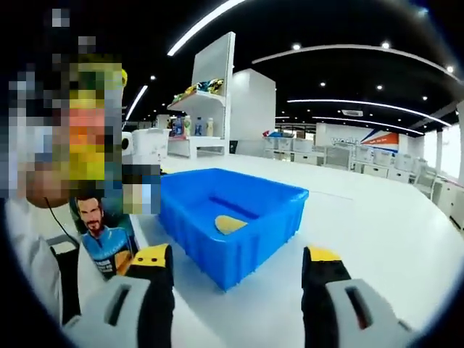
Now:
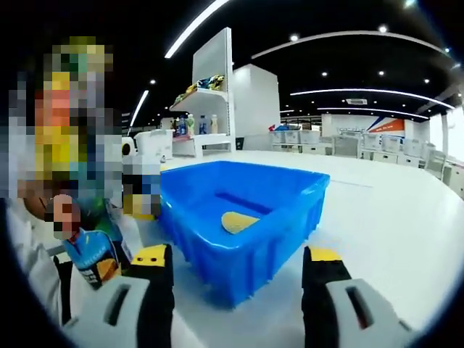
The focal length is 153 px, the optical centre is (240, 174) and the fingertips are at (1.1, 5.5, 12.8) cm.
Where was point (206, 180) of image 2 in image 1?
[202, 185]
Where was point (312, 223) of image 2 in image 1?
[291, 230]
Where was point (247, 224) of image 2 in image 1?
[237, 227]
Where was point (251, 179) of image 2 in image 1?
[242, 188]
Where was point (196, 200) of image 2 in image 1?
[192, 201]
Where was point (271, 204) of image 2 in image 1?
[258, 211]
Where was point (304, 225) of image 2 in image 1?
[284, 231]
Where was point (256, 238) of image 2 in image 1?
[244, 239]
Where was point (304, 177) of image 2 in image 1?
[286, 190]
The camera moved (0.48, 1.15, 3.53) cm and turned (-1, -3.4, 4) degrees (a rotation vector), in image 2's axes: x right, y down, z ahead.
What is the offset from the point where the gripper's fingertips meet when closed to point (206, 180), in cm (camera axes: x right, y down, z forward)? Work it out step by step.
In image 1: (202, 185)
Lens distortion: small
Corrected for the turn = (202, 185) rotated by (1, 3.4, -4) degrees = (212, 184)
Parallax in x = 212 − 206 = 6 px, too small to triangulate
Estimated depth ≈ 30.1 cm
Right of the camera = (x − centre x) × depth ÷ focal length = (206 − 240) × 30.1 ÷ 153 = -6.7 cm
Down from the camera = (y − centre y) × depth ÷ focal length = (180 − 174) × 30.1 ÷ 153 = 1.2 cm
Offset = (right, down, depth) − fingertips = (-6.7, 1.2, 30.1) − (1.1, 5.5, 12.8) = (-7.8, -4.3, 17.3) cm
Would closing now pinch that exact spot? no
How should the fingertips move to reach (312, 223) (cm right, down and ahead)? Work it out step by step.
In image 1: (291, 230)
Lens distortion: too large to triangulate
Estimated depth ≈ 15.7 cm
Right of the camera ≈ 8.3 cm
Down from the camera ≈ 5.7 cm
Offset = (right, down, depth) − fingertips = (8.3, 5.7, 15.7) − (1.1, 5.5, 12.8) = (7.2, 0.2, 2.9) cm
Would closing now pinch that exact spot? no
